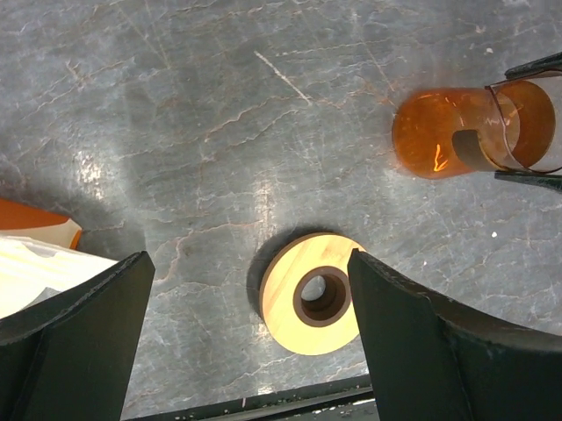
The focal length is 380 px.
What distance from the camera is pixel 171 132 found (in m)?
0.314

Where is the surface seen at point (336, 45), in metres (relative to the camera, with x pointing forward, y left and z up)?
(0.352, -0.050, 0.152)

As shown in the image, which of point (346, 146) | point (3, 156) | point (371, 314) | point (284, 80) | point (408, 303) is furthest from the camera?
point (346, 146)

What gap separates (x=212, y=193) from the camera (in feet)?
1.100

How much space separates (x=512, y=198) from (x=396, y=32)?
9.47 inches

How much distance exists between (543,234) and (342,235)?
0.921ft

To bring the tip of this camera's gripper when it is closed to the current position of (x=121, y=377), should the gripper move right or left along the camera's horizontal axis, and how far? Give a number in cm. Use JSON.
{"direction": "left", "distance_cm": 3.6}

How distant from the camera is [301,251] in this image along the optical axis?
13.67 inches

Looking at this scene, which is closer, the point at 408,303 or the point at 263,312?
the point at 408,303

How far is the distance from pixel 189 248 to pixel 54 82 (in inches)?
6.76

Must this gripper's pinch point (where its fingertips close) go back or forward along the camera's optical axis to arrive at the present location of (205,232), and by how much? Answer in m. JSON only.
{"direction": "forward", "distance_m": 0.191}

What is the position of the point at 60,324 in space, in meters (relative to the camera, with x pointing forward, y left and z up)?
(0.076, 0.046, -0.024)

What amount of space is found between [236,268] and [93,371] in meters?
0.265

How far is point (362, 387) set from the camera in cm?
43.9

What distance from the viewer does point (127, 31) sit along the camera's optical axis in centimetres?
28.9

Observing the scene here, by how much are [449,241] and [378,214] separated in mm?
101

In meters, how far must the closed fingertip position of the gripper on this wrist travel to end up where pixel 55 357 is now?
0.083

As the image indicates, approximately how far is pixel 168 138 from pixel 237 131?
0.199 feet

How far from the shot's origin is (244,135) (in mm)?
336

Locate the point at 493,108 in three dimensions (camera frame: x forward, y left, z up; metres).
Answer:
(0.291, -0.156, 0.076)

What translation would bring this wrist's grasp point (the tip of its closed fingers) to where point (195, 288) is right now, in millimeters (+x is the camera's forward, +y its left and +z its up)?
(196, 67, -54)

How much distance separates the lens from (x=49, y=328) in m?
0.073

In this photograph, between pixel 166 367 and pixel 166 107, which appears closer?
pixel 166 107

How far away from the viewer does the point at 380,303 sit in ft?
0.374

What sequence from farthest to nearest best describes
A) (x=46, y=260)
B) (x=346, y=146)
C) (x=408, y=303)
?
(x=346, y=146) > (x=46, y=260) > (x=408, y=303)

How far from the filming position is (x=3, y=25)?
0.260 metres

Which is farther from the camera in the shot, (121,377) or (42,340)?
(121,377)
